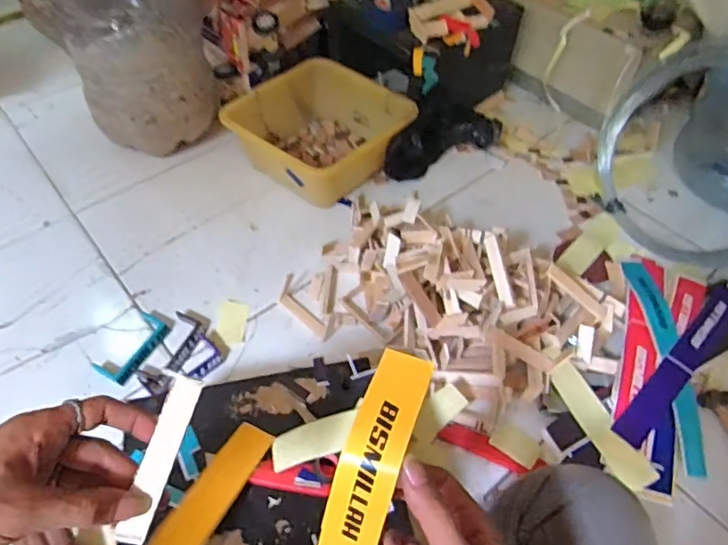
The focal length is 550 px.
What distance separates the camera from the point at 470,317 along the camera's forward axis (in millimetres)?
795

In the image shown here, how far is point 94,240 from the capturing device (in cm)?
92.9

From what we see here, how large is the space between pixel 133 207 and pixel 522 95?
82.4 cm

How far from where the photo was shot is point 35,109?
3.808ft

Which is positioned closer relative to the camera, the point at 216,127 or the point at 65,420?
the point at 65,420

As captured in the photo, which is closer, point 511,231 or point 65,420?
point 65,420

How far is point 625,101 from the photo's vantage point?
0.94 meters

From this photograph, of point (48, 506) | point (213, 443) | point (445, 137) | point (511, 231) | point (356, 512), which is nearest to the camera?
point (48, 506)

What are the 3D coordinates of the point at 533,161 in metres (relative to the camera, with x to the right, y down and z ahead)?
(0.322, -0.212, 1.062)

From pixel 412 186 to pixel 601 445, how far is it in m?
0.54

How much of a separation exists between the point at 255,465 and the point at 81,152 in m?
0.80

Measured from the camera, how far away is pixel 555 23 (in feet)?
3.39

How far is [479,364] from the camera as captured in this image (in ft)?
2.56

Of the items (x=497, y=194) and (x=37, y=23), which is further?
(x=37, y=23)

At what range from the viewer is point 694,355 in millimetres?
783

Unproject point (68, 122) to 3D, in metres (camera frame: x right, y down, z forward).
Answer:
(-0.619, -0.314, 1.127)

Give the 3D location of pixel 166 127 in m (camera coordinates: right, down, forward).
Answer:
(-0.364, -0.266, 0.998)

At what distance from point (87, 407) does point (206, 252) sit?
1.947ft

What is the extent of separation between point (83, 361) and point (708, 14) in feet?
3.84

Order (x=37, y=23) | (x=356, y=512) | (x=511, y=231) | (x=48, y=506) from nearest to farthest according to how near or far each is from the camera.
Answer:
1. (x=48, y=506)
2. (x=356, y=512)
3. (x=511, y=231)
4. (x=37, y=23)

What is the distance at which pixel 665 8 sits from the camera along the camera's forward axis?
0.94 m

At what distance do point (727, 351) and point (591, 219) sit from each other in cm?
28.8

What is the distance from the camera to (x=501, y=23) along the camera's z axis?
1.04m
